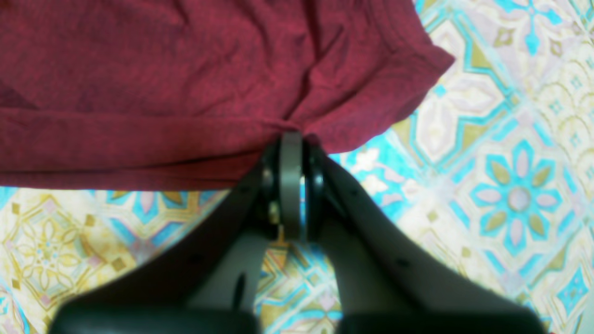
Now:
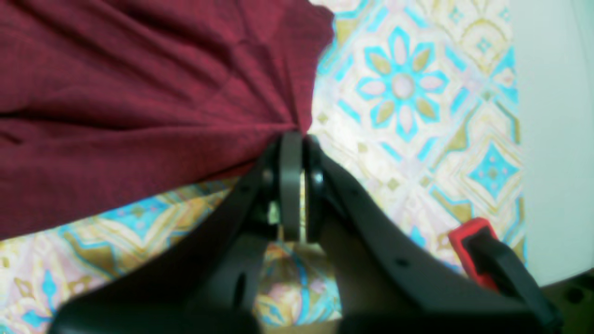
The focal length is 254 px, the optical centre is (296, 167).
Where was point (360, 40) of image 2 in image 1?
[485, 146]
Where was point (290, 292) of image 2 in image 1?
out of view
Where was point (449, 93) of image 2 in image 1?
[560, 213]
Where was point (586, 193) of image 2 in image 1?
out of view
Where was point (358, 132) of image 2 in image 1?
[465, 236]
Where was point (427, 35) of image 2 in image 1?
[550, 152]
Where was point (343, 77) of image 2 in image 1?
[462, 180]
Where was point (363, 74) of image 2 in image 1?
[481, 180]
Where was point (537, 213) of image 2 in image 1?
out of view
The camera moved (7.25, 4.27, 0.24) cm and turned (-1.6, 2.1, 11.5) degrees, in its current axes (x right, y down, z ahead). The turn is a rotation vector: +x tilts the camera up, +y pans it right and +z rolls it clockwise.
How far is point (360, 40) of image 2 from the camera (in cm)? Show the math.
Match in image 1: (485, 146)
Lens distortion: small
Corrected for the turn = (485, 146) rotated by (1.6, -2.1, -11.5) degrees = (463, 104)
Disparity in x = 463 - 360 = 103 px
Pixels from centre = 463 - 296 = 167 px
Depth = (focal length * move right - pixels from centre * move ahead) / disparity = (254 * 7.25 - 167 * 0.24) / 103 = (1841.5 - 40.08) / 103 = 1801.42 / 103 = 17.5 cm
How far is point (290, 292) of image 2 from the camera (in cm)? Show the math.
Match in image 1: out of view, so can't triangulate
Depth: about 17.1 cm
